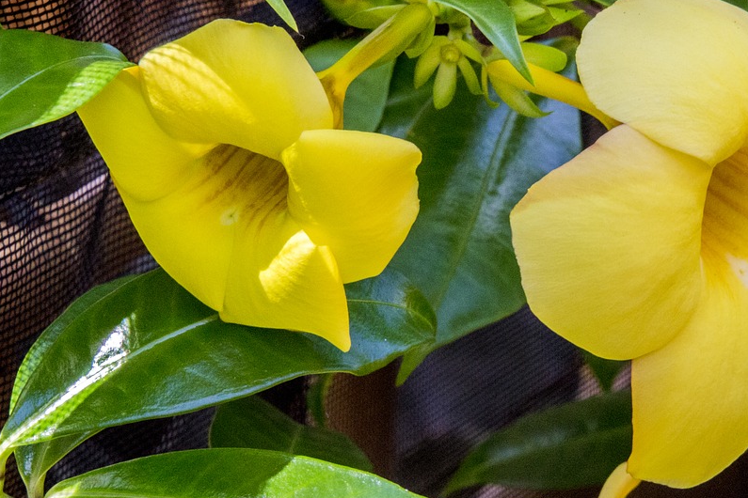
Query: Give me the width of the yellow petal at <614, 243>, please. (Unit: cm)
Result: 4.3
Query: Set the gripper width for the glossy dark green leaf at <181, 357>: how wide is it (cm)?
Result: 3.0
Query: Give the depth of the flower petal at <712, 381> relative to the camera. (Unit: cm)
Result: 26.8
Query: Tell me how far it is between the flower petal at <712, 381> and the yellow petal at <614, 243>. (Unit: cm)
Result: 4.0
